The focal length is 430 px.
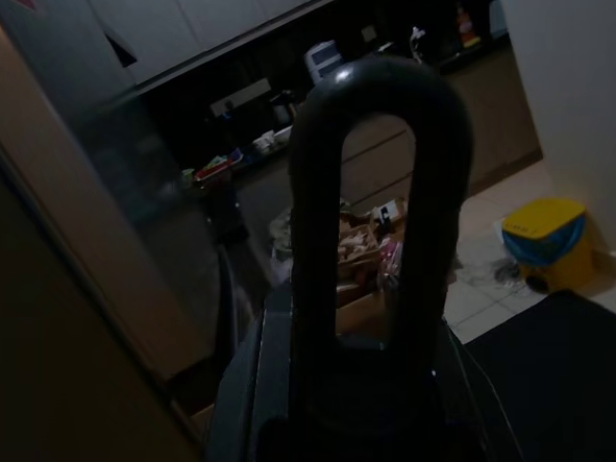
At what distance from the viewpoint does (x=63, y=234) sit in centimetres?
31.9

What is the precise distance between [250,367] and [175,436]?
1.181 feet

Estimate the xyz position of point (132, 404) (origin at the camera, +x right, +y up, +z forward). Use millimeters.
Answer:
(-150, -148, 363)

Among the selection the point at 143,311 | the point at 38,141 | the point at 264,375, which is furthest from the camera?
the point at 143,311

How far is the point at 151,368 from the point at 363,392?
33.3cm

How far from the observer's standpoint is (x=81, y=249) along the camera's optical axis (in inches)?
12.78

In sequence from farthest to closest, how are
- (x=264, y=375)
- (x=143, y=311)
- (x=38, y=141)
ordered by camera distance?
(x=143, y=311) > (x=38, y=141) > (x=264, y=375)

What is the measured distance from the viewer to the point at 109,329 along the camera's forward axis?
345 mm

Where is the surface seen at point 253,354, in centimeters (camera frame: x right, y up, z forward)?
(-1.0, -2.2, 7.5)

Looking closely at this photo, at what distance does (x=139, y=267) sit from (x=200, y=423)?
0.505 ft

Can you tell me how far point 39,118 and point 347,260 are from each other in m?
1.260

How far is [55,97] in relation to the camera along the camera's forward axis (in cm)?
31.1

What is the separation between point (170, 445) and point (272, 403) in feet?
1.219

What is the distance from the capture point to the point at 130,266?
338mm

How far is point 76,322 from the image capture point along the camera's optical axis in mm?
338

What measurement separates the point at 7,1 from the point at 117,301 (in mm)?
239

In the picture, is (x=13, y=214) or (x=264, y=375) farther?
(x=13, y=214)

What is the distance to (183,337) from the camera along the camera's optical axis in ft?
1.196

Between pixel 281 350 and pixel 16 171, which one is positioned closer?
pixel 281 350

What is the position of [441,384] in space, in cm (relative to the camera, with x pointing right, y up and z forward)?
(2.3, -2.6, 7.3)

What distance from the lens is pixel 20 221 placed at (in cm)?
31.2

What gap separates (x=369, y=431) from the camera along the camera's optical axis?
0.069 m

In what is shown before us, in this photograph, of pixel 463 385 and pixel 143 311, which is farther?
pixel 143 311
